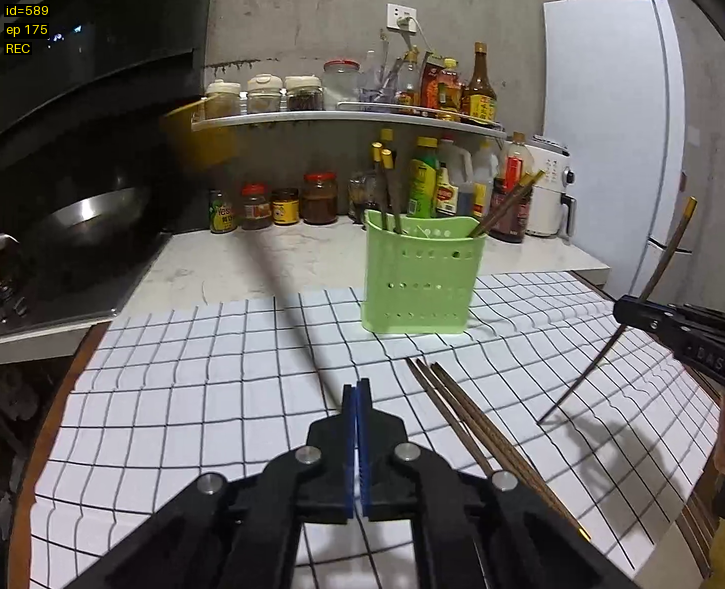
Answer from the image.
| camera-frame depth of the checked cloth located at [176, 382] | 28 cm |
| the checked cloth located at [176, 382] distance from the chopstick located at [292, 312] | 18 cm |
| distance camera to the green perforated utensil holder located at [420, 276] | 35 cm |
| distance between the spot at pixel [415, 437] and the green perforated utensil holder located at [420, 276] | 18 cm |
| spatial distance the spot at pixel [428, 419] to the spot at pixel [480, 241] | 20 cm |
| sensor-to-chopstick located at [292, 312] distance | 41 cm |
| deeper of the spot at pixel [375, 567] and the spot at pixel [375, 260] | The spot at pixel [375, 260] |
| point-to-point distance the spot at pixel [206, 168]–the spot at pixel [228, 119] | 19 cm |
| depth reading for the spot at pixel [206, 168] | 68 cm |
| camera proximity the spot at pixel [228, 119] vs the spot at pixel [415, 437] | The spot at pixel [415, 437] |
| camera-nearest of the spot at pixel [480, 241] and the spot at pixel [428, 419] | The spot at pixel [428, 419] |
